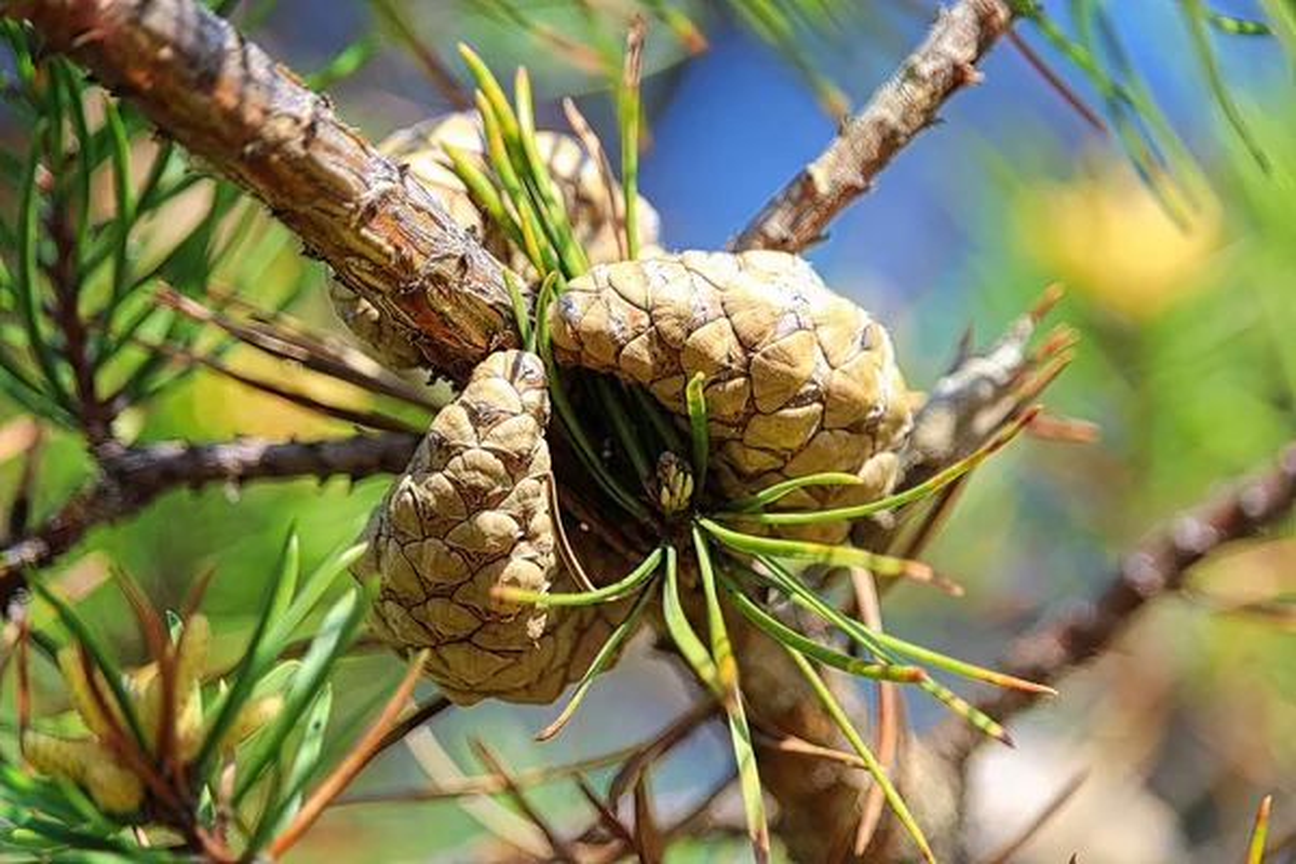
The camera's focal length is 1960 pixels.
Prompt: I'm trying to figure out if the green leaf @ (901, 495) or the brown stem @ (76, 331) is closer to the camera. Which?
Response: the green leaf

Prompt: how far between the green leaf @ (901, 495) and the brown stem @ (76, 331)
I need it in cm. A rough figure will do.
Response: 13cm

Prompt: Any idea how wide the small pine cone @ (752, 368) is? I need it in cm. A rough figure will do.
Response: 3cm

